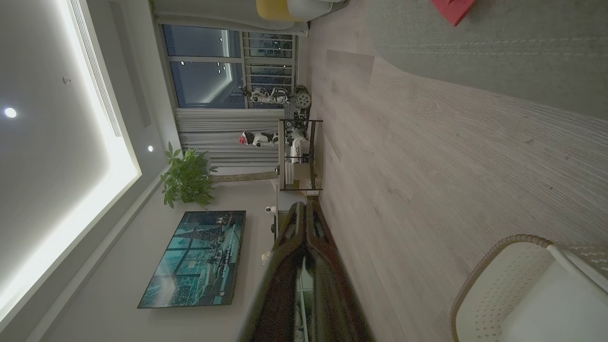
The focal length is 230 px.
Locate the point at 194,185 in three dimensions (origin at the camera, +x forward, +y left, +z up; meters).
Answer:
(3.152, 1.452, -0.194)

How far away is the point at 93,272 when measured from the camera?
226.0 centimetres

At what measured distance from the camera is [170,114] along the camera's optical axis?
12.385 feet

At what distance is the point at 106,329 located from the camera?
71.21 inches

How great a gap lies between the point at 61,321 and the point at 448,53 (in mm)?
3019

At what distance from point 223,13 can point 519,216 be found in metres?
3.694

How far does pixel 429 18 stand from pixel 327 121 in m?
1.970

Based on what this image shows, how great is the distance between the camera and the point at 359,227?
1477 mm

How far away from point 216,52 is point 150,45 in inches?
35.17

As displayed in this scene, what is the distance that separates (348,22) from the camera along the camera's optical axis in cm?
150.9

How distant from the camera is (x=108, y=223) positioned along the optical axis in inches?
108.93

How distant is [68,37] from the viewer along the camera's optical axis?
7.882 feet

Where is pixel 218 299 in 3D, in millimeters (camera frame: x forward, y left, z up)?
(1911, 684, -1038)

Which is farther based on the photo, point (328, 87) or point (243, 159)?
point (243, 159)

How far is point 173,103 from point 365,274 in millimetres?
3818

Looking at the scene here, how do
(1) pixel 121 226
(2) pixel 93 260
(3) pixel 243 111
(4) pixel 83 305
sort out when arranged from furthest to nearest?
(3) pixel 243 111
(1) pixel 121 226
(2) pixel 93 260
(4) pixel 83 305

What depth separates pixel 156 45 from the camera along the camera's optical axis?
330.6cm

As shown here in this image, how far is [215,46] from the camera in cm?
357.0

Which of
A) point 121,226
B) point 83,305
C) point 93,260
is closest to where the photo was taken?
point 83,305

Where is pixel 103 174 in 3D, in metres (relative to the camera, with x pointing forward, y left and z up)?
(2.996, 2.568, -0.039)

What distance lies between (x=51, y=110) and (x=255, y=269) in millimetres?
2619

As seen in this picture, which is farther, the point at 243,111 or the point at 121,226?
the point at 243,111

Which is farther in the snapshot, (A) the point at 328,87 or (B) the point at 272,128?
(B) the point at 272,128
